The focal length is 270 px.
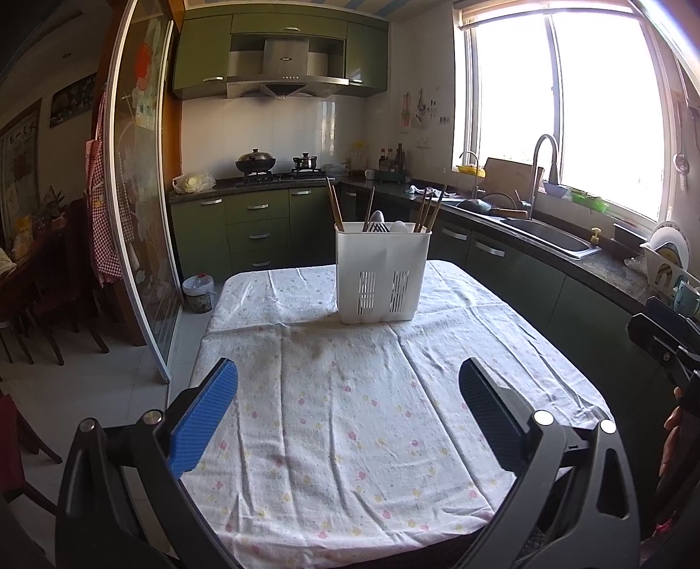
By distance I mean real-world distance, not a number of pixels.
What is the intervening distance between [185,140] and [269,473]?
2451 mm

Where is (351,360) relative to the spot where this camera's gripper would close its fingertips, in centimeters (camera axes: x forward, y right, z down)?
(23.6, 0.6, 6.8)

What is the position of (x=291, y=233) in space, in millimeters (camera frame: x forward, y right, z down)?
(1967, -424, -400)

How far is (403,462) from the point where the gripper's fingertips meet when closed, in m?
0.180

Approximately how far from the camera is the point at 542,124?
98.0cm

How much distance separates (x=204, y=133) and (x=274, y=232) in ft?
3.713

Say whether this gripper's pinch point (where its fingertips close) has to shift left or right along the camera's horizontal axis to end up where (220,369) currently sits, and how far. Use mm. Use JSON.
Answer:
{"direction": "left", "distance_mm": 49}

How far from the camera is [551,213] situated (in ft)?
3.304

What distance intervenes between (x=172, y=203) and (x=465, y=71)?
2.211m

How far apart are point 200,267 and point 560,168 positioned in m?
2.396

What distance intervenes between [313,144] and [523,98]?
180.4cm

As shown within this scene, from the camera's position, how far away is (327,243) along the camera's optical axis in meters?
2.125

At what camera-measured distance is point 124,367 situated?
1115mm

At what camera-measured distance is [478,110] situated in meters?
1.351

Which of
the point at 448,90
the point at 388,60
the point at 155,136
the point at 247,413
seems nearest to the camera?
the point at 247,413

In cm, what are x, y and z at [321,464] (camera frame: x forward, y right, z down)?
(22.4, -2.6, 17.5)

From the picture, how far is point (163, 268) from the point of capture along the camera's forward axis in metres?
1.374

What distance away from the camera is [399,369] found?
1.151ft

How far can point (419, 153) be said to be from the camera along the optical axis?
1.833 meters

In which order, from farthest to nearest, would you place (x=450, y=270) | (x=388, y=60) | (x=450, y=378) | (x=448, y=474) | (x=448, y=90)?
(x=388, y=60) → (x=448, y=90) → (x=450, y=270) → (x=450, y=378) → (x=448, y=474)

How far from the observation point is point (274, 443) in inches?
9.52

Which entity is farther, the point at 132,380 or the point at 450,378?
the point at 132,380

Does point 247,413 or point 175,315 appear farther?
point 175,315

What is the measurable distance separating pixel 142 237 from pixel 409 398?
1394 millimetres

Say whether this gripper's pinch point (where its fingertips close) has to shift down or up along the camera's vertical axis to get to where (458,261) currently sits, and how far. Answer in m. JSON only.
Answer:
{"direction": "up", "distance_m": 0.134}

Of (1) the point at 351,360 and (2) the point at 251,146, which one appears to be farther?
(2) the point at 251,146

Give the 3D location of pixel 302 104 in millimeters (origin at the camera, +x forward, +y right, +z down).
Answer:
(2005, -407, -1638)
